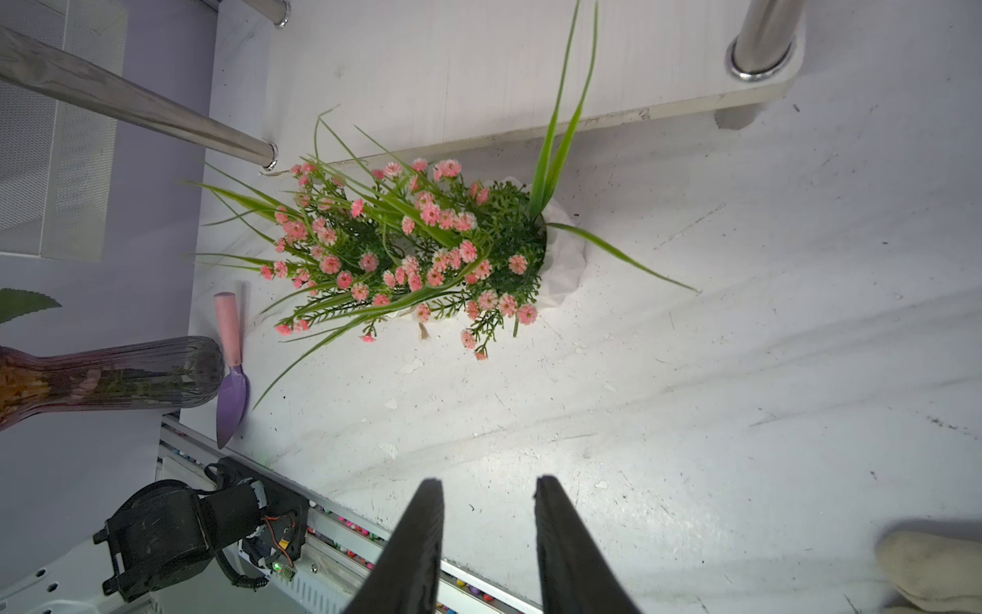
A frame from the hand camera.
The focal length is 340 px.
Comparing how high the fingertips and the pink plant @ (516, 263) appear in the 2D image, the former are lower.
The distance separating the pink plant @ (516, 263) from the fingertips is 11.8 centimetres.
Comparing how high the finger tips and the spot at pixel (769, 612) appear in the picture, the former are higher.
